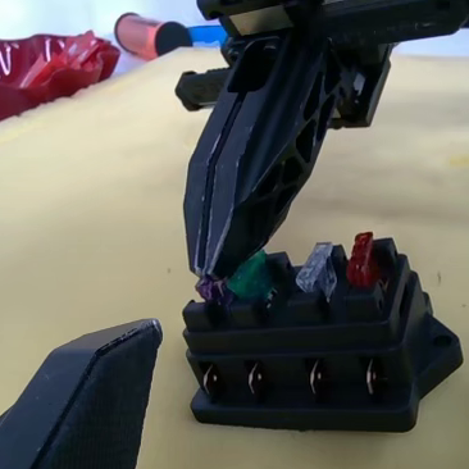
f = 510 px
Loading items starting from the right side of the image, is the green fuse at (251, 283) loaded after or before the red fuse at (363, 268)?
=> After.
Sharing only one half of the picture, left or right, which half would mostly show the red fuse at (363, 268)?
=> Right.
